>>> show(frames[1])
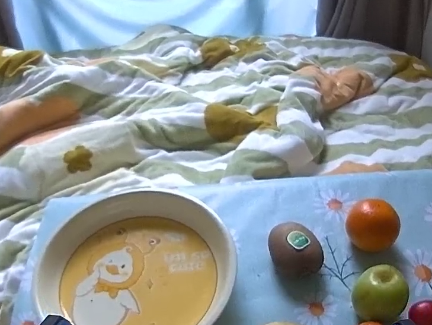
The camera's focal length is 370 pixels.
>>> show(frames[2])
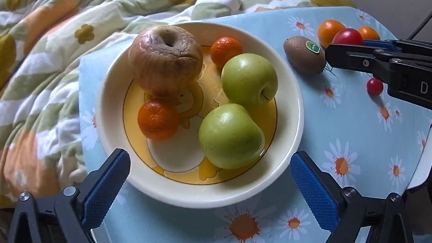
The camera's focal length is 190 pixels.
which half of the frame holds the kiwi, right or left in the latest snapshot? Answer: right
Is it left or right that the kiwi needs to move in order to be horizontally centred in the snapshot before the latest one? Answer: left
